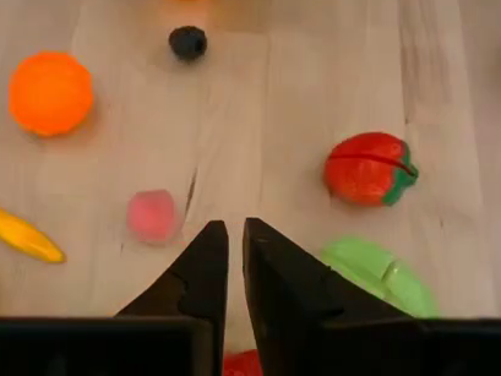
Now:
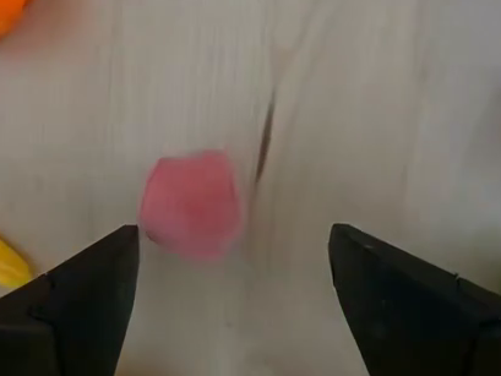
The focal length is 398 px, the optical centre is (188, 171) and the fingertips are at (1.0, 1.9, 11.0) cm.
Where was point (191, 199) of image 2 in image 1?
[152, 210]
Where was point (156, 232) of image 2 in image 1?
[134, 228]
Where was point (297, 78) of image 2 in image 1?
[207, 162]
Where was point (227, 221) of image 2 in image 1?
[169, 224]
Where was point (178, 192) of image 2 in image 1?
[146, 208]
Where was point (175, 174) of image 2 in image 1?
[144, 199]
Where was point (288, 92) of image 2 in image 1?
[203, 168]
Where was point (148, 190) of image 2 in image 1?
[130, 206]
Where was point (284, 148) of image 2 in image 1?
[200, 194]
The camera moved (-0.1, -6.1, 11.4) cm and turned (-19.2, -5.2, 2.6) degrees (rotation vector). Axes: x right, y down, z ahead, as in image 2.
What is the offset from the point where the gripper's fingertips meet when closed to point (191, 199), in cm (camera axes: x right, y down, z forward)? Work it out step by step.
Same point in image 1: (152, 210)
Lens distortion: small
With the camera's turn undone = (152, 210) rotated by (19.2, 5.2, -2.6) degrees = (187, 76)
Disparity in y = 76 - 199 = -123 px
Pixels from centre = 76 - 171 = -95 px
Depth = (focal length * move down - pixels from centre * move ahead) / disparity = (398 * (-6.1) - (-95) * 11.4) / (-123) = (-2427.8 - (-1083)) / (-123) = -1344.8 / (-123) = 10.9 cm
Right of the camera = (x - centre x) * depth / focal length = (191 - 188) * 10.9 / 398 = 0.1 cm
Down from the camera = (y - centre y) * depth / focal length = (199 - 171) * 10.9 / 398 = 0.8 cm
Offset = (right, down, depth) - fingertips = (0.1, 0.8, 10.9) - (1.0, 1.9, 11.0) = (-0.9, -1.1, -0.1) cm
Between the fingers? maybe
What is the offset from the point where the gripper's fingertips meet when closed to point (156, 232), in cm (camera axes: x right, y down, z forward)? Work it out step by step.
Same point in image 1: (134, 228)
Lens distortion: small
With the camera's turn undone = (134, 228) rotated by (19.2, 5.2, -2.6) degrees = (170, 95)
Disparity in y = 95 - 232 = -137 px
Pixels from centre = 95 - 171 = -76 px
Depth = (focal length * move down - pixels from centre * move ahead) / disparity = (398 * (-6.1) - (-76) * 11.4) / (-137) = (-2427.8 - (-866.4)) / (-137) = -1561.4 / (-137) = 11.4 cm
Right of the camera = (x - centre x) * depth / focal length = (156 - 188) * 11.4 / 398 = -0.9 cm
Down from the camera = (y - centre y) * depth / focal length = (232 - 171) * 11.4 / 398 = 1.7 cm
Offset = (right, down, depth) - fingertips = (-0.9, 1.7, 11.4) - (1.0, 1.9, 11.0) = (-1.9, -0.2, 0.4) cm
Between the fingers? yes
